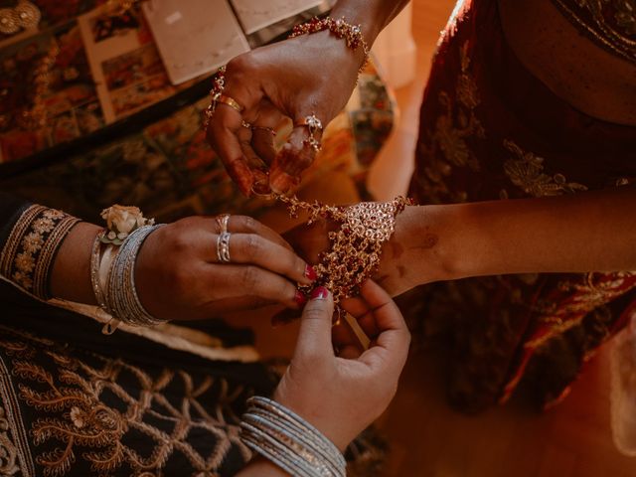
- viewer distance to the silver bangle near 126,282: 534mm.
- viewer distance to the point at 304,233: 601mm.
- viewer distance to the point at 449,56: 617mm.
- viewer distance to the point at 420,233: 584mm.
